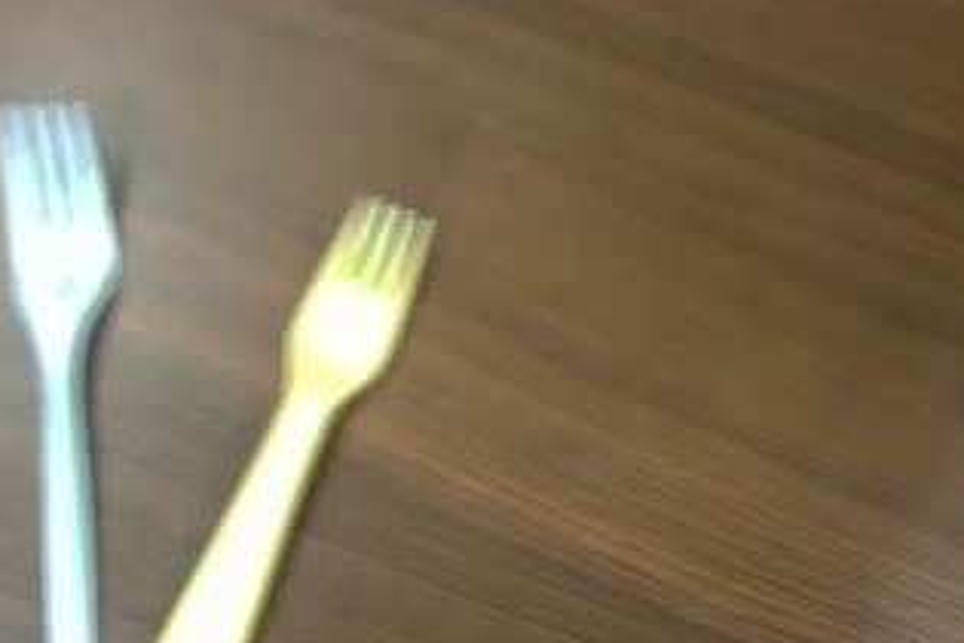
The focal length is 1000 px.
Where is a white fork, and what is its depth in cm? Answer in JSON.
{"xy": [65, 264], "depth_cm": 27.4}
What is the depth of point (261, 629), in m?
0.273
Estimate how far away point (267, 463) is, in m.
0.273
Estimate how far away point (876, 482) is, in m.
0.283
